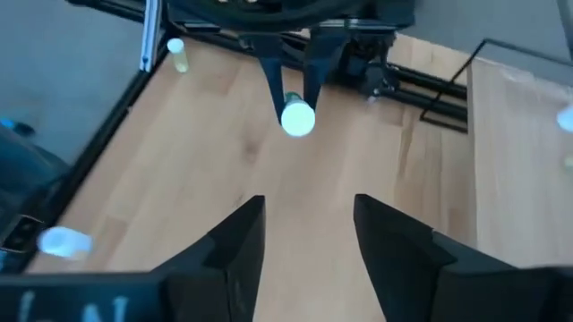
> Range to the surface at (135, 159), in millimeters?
465 mm
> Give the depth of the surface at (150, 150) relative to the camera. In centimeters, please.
47.4 cm
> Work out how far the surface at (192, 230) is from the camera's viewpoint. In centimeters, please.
42.7 cm
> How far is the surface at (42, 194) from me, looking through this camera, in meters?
0.397 m
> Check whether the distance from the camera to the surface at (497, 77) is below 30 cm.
no
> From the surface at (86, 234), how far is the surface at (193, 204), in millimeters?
154 mm
